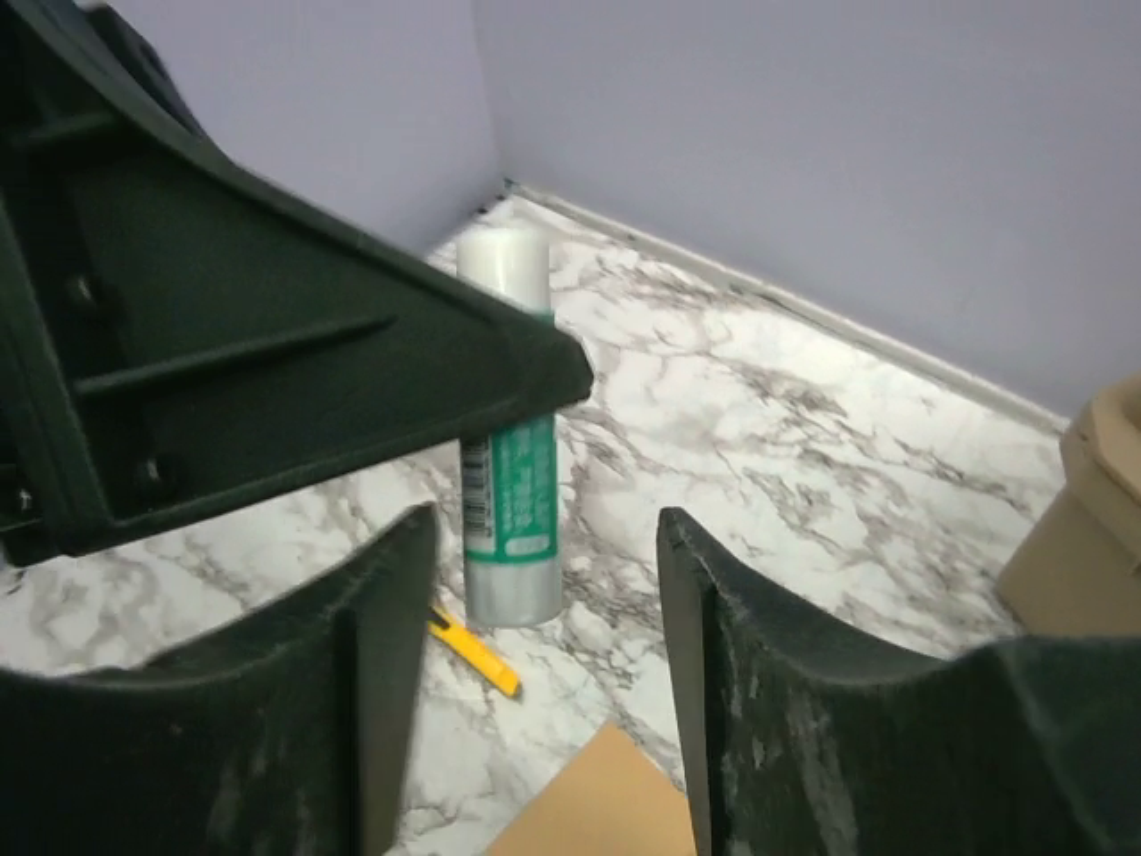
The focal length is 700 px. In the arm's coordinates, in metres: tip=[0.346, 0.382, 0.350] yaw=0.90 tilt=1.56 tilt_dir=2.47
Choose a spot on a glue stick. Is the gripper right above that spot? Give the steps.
Glue stick: pixel (512, 571)
Going straight down, the gripper lands at: (548, 524)
Error right in the picture ~ -0.006 m
Error up in the picture ~ -0.016 m
Picture right, in the arm's axes = (cos(yaw), sin(yaw)) = (cos(0.90), sin(0.90)) = (0.622, 0.783)
Picture up, in the arm's axes = (-sin(yaw), cos(yaw)) = (-0.783, 0.622)
Move = error right * picture right + error up * picture up = -0.006 * (0.622, 0.783) + (-0.016) * (-0.783, 0.622) = (0.009, -0.015) m
Goal = tip + move = (0.346, 0.382) + (0.009, -0.015) = (0.355, 0.367) m
Length of the move = sqrt(0.009**2 + (-0.015)**2) = 0.017 m
Lined up (within 0.02 m)? 0.017 < 0.02, so yes
